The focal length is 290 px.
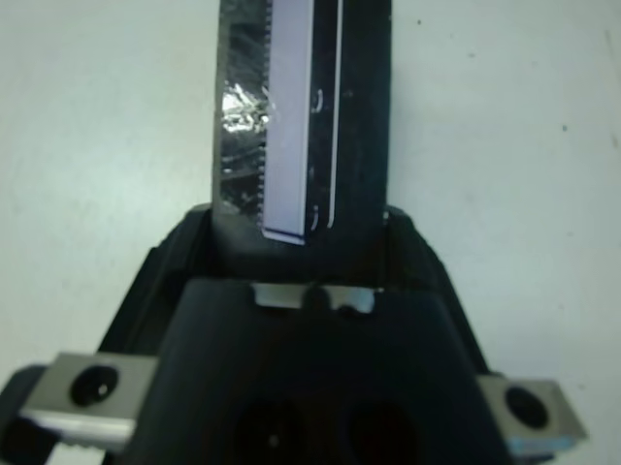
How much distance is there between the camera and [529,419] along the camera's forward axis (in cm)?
5.0

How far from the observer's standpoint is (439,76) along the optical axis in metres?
0.144

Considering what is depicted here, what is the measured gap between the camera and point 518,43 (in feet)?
0.491

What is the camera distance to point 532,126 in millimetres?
145

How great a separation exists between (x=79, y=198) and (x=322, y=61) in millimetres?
115

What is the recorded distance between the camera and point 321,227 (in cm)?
9.5

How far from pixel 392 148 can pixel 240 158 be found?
0.264 ft

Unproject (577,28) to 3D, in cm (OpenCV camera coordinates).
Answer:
(16.3, -11.8, 15.5)

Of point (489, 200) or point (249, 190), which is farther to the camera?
point (489, 200)

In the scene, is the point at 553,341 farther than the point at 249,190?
Yes

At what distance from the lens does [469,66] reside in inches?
5.74

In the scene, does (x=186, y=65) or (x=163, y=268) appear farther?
(x=186, y=65)

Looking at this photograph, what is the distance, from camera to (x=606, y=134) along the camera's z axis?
0.149 meters

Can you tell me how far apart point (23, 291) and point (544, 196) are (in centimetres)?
24.4

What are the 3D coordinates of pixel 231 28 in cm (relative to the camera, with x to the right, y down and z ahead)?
(-2.1, -7.1, 9.8)

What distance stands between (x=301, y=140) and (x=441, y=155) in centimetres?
8.5

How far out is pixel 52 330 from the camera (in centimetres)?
11.7

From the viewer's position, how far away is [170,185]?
127 mm

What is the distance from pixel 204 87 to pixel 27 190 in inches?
3.56

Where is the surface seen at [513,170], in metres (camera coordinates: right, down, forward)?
(0.110, -0.032, 0.142)
